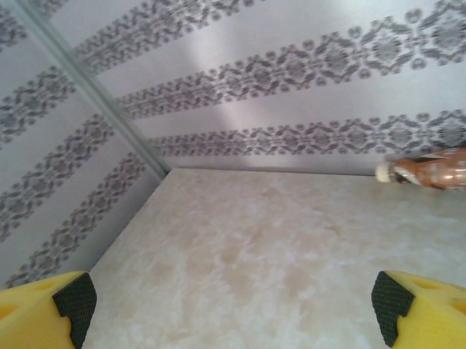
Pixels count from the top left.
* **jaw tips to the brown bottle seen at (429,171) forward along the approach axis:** 10.7 inches.
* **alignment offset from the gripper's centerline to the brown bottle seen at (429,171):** Right: 10.3 inches, then down: 3.3 inches.
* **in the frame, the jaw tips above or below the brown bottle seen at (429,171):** Below.
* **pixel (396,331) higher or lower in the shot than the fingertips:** Lower.
